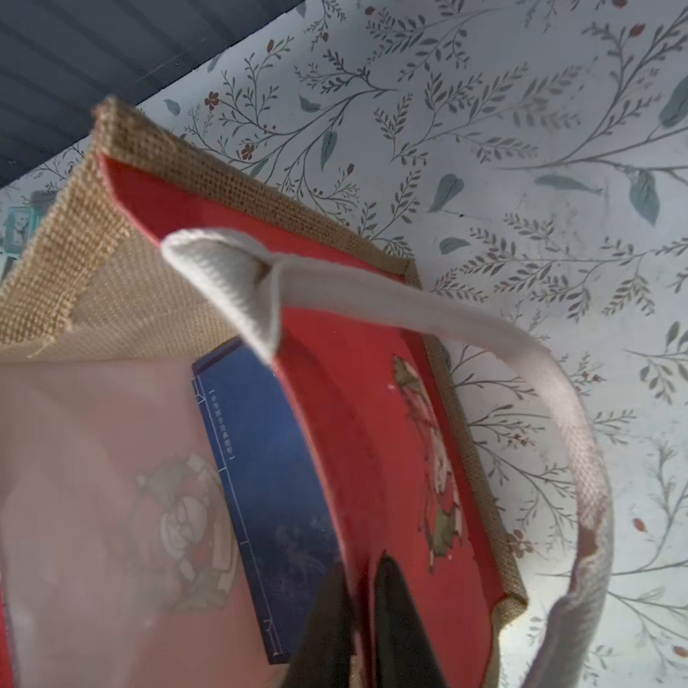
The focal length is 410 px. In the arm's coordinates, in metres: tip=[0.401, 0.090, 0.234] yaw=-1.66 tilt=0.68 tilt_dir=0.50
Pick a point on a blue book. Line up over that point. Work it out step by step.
Blue book: pixel (269, 475)
Spot straight below the gripper: (409, 544)
Error right in the picture ~ -0.129 m
Error up in the picture ~ -0.008 m, ignoring height (the point only appears above the landing spot because of the viewpoint)
Picture right, in the arm's axes = (cos(yaw), sin(yaw)) = (cos(-1.66), sin(-1.66)) = (-0.089, -0.996)
Picture up, in the arm's axes = (-sin(yaw), cos(yaw)) = (0.996, -0.089)
Move = error right * picture right + error up * picture up = -0.129 * (-0.089, -0.996) + (-0.008) * (0.996, -0.089) = (0.004, 0.129) m
New position = tip + move = (0.401, 0.090) + (0.004, 0.129) = (0.405, 0.219) m
Length of the move = sqrt(0.004**2 + 0.129**2) = 0.129 m
Already lined up (within 0.02 m)? 0.129 >= 0.02, so no
